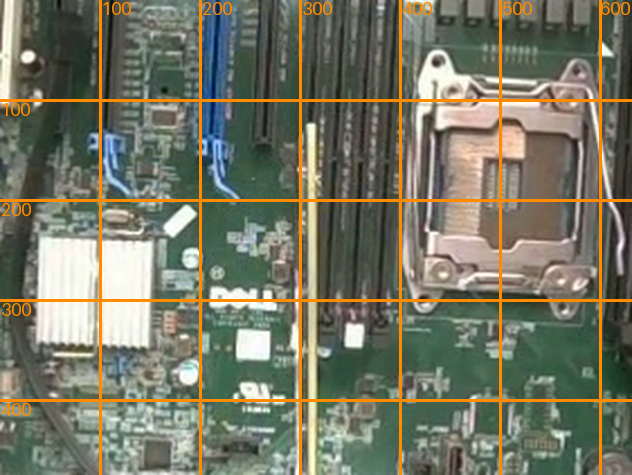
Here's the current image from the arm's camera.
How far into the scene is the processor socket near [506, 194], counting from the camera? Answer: 35.6 centimetres
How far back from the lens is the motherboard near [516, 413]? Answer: 36.1 centimetres
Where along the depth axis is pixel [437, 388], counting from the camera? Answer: 35.9 centimetres
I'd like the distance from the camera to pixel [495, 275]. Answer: 35.4 centimetres
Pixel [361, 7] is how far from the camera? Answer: 35.1 centimetres
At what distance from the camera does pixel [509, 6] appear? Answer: 35.2 centimetres
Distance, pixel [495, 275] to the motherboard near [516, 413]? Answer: 5.7 centimetres
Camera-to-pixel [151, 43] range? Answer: 34.8 centimetres
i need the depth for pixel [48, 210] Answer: 34.7 centimetres
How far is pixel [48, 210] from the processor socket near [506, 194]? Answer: 18.2 centimetres
